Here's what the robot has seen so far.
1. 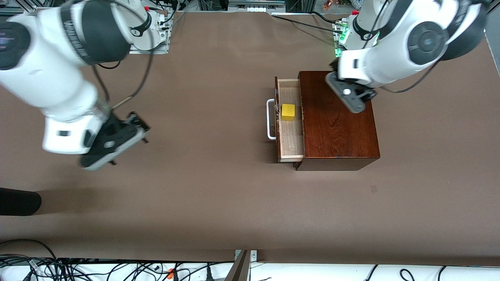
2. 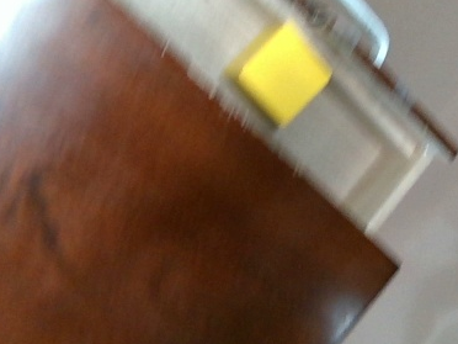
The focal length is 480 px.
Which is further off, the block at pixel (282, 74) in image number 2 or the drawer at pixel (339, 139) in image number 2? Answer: The drawer
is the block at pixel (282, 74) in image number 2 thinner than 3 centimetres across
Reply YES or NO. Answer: NO
